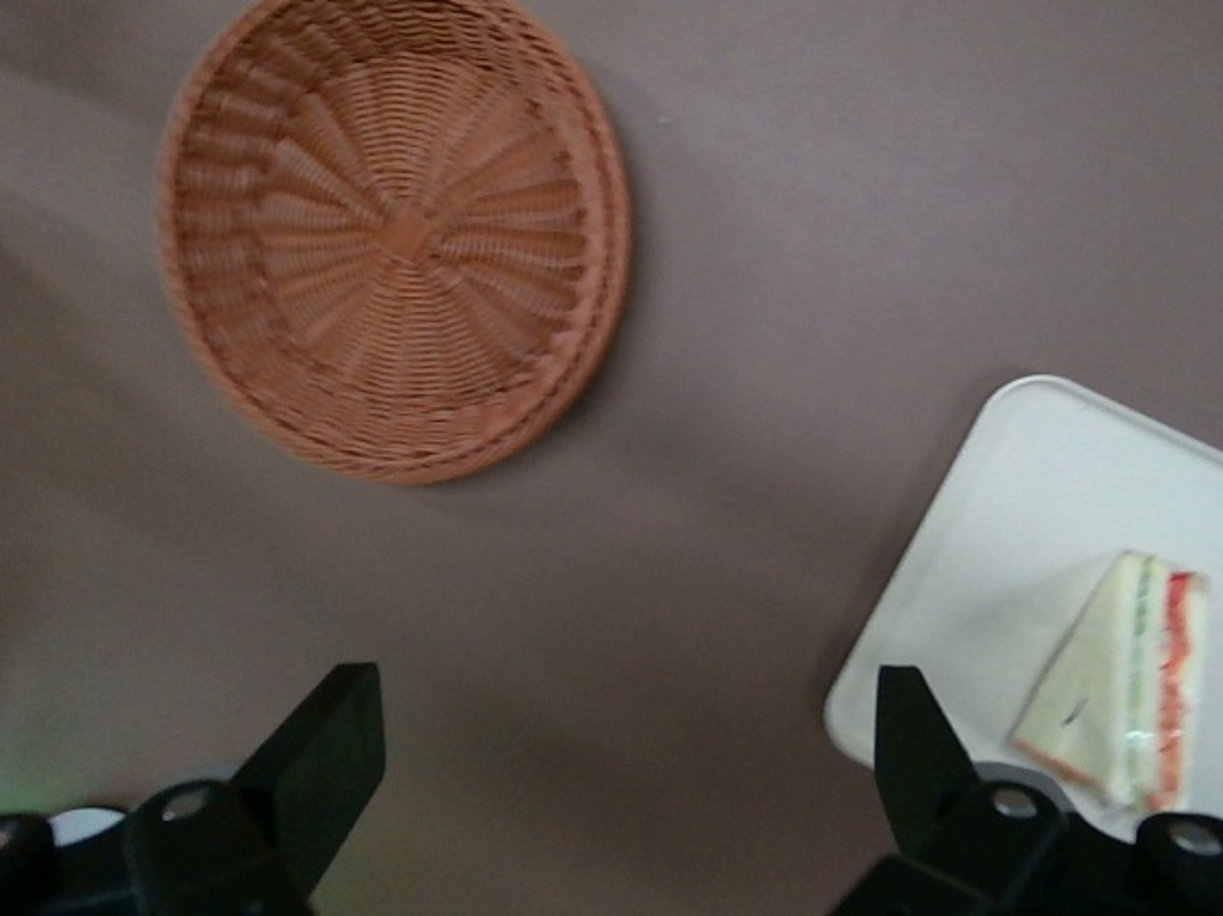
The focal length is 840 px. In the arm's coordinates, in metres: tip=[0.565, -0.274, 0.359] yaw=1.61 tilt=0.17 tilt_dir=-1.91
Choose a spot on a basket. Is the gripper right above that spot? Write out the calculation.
Basket: at (397, 202)
Going straight down, the gripper lands at: (766, 431)
Gap right in the picture: about -0.227 m
Gap up in the picture: about 0.142 m
Picture right, in the arm's axes = (cos(yaw), sin(yaw)) = (cos(1.61), sin(1.61)) = (-0.039, 0.999)
Picture up, in the arm's axes = (-sin(yaw), cos(yaw)) = (-0.999, -0.039)
Move = gap right * picture right + gap up * picture up = -0.227 * (-0.039, 0.999) + 0.142 * (-0.999, -0.039) = (-0.133, -0.232) m
Goal = tip + move = (0.565, -0.274) + (-0.133, -0.232) = (0.432, -0.506) m
Length of the move = sqrt((-0.133)^2 + (-0.232)^2) = 0.267 m
Lined up (within 0.02 m)? 0.267 >= 0.02, so no
